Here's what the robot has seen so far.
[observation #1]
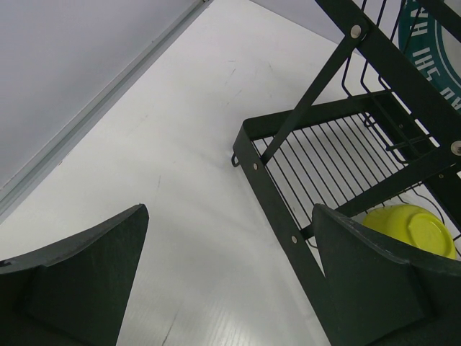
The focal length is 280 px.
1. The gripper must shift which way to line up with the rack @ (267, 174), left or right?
right
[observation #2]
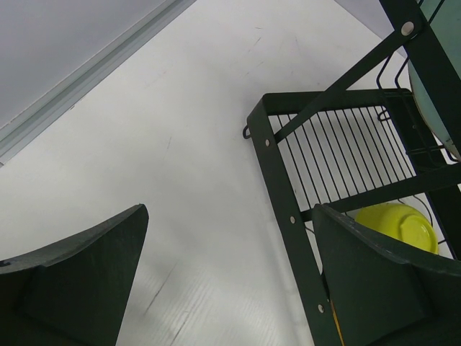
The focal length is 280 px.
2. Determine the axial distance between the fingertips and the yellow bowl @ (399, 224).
91mm
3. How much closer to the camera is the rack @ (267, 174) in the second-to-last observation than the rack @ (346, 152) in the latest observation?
124mm
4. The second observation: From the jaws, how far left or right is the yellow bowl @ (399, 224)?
right by 206mm
